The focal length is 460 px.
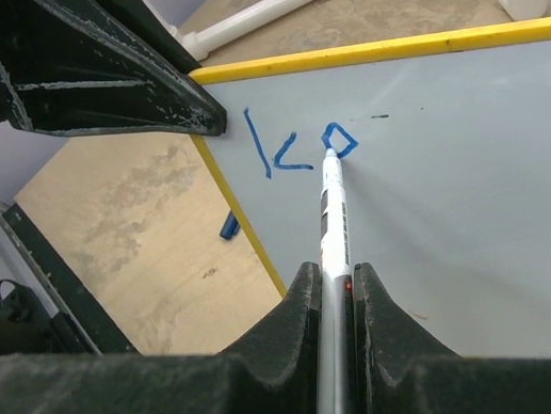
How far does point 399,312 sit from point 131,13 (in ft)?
0.534

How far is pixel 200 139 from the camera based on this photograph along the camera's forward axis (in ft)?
0.742

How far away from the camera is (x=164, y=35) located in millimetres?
205

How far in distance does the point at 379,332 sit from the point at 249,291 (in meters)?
0.320

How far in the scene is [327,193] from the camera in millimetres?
178

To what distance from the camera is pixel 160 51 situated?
20.3cm

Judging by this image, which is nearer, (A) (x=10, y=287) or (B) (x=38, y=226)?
(A) (x=10, y=287)

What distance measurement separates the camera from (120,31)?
0.619ft

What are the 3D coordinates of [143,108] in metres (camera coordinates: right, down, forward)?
(-0.055, -0.042, 0.210)

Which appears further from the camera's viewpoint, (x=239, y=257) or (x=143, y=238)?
(x=143, y=238)

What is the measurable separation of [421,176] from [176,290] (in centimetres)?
30.9

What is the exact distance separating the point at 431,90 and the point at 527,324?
146 millimetres

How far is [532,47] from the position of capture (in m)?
0.137

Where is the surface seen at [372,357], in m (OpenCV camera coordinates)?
(0.017, 0.027, 0.079)

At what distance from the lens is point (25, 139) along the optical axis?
26.00 inches

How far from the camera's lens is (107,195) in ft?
1.843

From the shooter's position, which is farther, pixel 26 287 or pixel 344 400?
pixel 26 287

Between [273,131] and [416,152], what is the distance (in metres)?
0.063

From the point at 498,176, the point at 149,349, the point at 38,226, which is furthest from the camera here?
the point at 38,226

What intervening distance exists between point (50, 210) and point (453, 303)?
0.512 m

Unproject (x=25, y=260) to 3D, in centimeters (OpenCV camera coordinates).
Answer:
(-27.8, 6.2, 56.3)

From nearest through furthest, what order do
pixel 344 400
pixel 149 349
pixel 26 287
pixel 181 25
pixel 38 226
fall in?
pixel 344 400, pixel 149 349, pixel 26 287, pixel 38 226, pixel 181 25

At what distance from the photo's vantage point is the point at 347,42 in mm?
510
